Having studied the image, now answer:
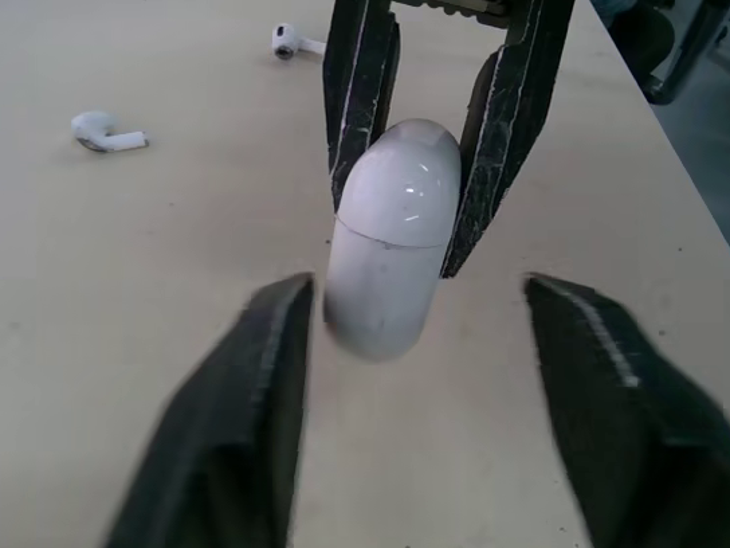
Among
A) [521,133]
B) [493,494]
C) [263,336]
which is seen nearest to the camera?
[263,336]

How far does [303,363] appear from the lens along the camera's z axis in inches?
3.58

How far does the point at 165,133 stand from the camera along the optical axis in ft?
0.739

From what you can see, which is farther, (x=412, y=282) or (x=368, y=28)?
(x=368, y=28)

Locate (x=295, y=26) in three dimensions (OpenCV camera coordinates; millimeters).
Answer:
(-37, -135, 283)

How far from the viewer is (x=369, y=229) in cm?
8.6

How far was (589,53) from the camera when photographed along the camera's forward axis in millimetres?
281

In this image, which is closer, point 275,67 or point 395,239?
point 395,239

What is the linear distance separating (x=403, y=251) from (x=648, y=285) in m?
0.138

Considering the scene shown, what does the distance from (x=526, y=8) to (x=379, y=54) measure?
0.107ft

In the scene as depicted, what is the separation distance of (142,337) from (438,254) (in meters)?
0.111

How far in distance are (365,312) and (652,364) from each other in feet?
0.142

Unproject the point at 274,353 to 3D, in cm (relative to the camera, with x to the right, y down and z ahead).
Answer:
(-1.2, 1.1, 7.4)

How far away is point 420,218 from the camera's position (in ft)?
0.285

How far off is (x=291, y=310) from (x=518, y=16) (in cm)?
8.0

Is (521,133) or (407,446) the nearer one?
(521,133)

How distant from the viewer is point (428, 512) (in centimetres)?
13.6

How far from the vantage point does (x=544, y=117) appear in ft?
0.358

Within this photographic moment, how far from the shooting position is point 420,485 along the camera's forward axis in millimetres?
140

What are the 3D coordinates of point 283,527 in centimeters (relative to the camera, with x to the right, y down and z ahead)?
(-1.1, 3.5, 7.4)

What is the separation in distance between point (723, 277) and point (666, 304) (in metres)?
0.030

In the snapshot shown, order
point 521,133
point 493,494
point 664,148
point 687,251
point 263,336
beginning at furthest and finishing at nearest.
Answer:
point 664,148
point 687,251
point 493,494
point 521,133
point 263,336

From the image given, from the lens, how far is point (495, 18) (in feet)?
0.430
